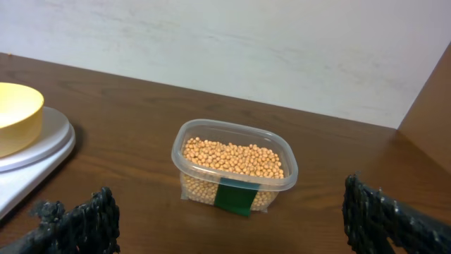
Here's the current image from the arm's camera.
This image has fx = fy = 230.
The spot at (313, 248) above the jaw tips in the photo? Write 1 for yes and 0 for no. 0.
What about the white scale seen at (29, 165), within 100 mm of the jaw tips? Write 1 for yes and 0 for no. 0
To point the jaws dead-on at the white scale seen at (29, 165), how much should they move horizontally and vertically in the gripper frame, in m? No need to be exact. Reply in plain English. The alignment correction needed for the white scale seen at (29, 165) in the tool frame is 0.23 m left and 0.08 m down.
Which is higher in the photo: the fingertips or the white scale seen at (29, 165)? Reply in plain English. In the photo, the white scale seen at (29, 165) appears higher than the fingertips.
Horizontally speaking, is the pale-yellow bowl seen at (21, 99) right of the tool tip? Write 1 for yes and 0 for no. 0
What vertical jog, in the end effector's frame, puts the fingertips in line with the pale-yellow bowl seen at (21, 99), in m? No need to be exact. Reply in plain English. The gripper's vertical error to the pale-yellow bowl seen at (21, 99), expressed in its own frame, is 0.02 m down.
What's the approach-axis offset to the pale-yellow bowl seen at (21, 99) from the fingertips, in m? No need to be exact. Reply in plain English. Along the gripper's pointing direction, the pale-yellow bowl seen at (21, 99) lies ahead of the fingertips by 0.21 m.
